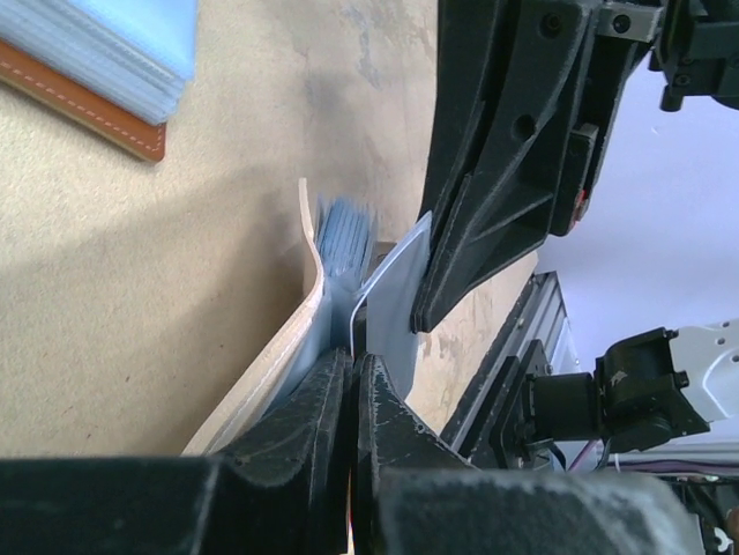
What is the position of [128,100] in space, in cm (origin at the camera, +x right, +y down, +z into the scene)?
(-7.8, -5.8, 16.3)

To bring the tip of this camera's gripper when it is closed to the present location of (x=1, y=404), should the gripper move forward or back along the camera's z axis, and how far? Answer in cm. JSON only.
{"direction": "back", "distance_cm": 1.8}

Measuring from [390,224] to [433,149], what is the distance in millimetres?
142

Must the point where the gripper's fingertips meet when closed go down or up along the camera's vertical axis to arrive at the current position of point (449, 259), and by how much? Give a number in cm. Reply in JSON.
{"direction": "up", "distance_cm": 3.2}

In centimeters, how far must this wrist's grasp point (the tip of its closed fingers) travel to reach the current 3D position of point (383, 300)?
2.3

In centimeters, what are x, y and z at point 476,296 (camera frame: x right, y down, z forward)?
(9.6, 1.7, 44.7)

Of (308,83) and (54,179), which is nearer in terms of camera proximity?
(54,179)

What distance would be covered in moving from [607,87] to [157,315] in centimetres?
18.8

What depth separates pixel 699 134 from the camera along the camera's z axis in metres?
0.599

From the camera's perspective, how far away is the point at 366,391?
0.106 metres

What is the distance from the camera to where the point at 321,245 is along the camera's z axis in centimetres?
16.7

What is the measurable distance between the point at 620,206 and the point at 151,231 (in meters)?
0.645

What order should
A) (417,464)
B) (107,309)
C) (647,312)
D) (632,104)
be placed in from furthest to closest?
(647,312), (632,104), (107,309), (417,464)

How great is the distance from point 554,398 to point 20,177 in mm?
438

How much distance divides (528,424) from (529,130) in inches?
13.38

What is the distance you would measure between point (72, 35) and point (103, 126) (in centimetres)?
2.6

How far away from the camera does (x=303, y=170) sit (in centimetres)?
26.0

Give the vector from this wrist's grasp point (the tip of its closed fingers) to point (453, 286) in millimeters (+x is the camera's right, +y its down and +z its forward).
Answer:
(37, -22, 45)

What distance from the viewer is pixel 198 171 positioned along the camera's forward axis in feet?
0.655

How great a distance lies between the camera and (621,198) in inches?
26.02

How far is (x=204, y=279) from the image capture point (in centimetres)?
19.3

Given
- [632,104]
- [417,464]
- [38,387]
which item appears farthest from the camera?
[632,104]

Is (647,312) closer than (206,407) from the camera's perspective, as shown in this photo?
No

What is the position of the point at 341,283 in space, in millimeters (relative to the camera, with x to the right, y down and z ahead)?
(-9, 2, 160)

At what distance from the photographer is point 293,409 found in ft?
0.315

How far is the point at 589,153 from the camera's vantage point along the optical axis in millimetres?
195

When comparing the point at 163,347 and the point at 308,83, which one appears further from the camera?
the point at 308,83
